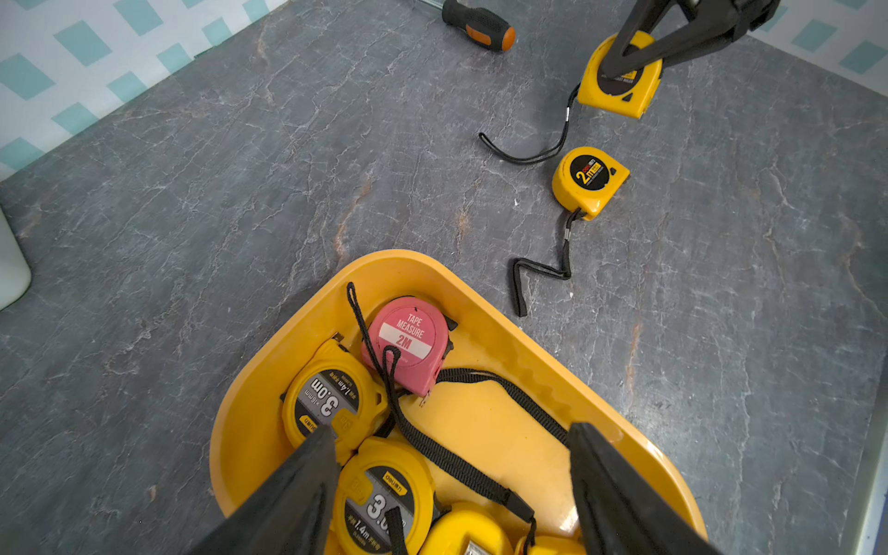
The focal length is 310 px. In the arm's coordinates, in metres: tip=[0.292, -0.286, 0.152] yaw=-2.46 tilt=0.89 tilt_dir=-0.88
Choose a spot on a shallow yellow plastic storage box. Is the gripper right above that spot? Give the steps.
Shallow yellow plastic storage box: at (470, 415)
Where the gripper would land: (450, 429)
Gap right in the image ~ 0.014 m
Gap up in the image ~ 0.009 m
Image right, in the arm's axes = (cos(yaw), sin(yaw)) = (cos(-2.46), sin(-2.46)) = (-0.777, -0.630)
Image up, in the arm's axes = (-sin(yaw), cos(yaw)) = (0.630, -0.777)
Move = gap right * image right + gap up * image up = 0.014 * (-0.777, -0.630) + 0.009 * (0.630, -0.777) = (-0.005, -0.016) m
Target = tip + move = (0.292, -0.286) + (-0.005, -0.016) = (0.287, -0.302) m
Distance to move = sqrt((-0.005)**2 + (-0.016)**2) = 0.017 m
Lined up (within 0.02 m)? 0.017 < 0.02, so yes
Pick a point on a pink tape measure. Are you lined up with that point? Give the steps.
Pink tape measure: at (411, 326)
Where the gripper would land: (450, 429)
Gap right in the image ~ -0.027 m
Gap up in the image ~ 0.063 m
Image right, in the arm's axes = (cos(yaw), sin(yaw)) = (cos(-2.46), sin(-2.46)) = (-0.777, -0.630)
Image up, in the arm's axes = (-sin(yaw), cos(yaw)) = (0.630, -0.777)
Move = gap right * image right + gap up * image up = -0.027 * (-0.777, -0.630) + 0.063 * (0.630, -0.777) = (0.061, -0.032) m
Target = tip + move = (0.292, -0.286) + (0.061, -0.032) = (0.353, -0.318) m
Distance to move = sqrt(0.061**2 + (-0.032)**2) = 0.069 m
Lined up (within 0.02 m)? 0.069 >= 0.02, so no
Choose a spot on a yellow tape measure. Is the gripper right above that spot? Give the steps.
Yellow tape measure: at (334, 394)
Where the gripper would land: (450, 429)
Gap right in the image ~ -0.073 m
Gap up in the image ~ 0.021 m
Image right, in the arm's axes = (cos(yaw), sin(yaw)) = (cos(-2.46), sin(-2.46)) = (-0.777, -0.630)
Image up, in the arm's axes = (-sin(yaw), cos(yaw)) = (0.630, -0.777)
Move = gap right * image right + gap up * image up = -0.073 * (-0.777, -0.630) + 0.021 * (0.630, -0.777) = (0.070, 0.030) m
Target = tip + move = (0.292, -0.286) + (0.070, 0.030) = (0.362, -0.256) m
Distance to move = sqrt(0.070**2 + 0.030**2) = 0.076 m
Lined up (within 0.02 m)? 0.076 >= 0.02, so no
